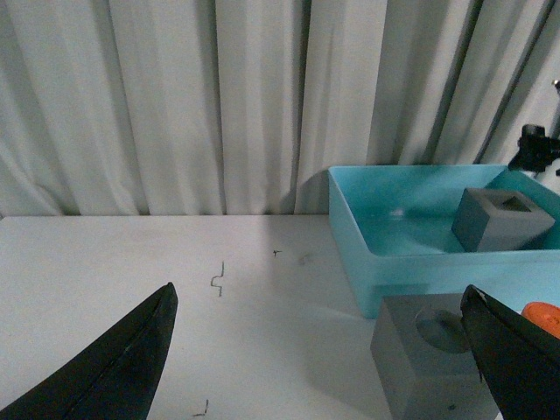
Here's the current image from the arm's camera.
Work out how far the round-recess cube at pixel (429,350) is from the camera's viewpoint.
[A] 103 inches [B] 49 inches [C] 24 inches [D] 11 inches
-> D
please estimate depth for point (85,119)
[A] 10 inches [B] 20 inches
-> B
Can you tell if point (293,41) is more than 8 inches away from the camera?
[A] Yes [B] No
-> A
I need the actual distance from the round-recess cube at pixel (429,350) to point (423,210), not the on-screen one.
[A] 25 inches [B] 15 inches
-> B
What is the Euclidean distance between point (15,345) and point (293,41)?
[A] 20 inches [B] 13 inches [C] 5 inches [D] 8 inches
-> A
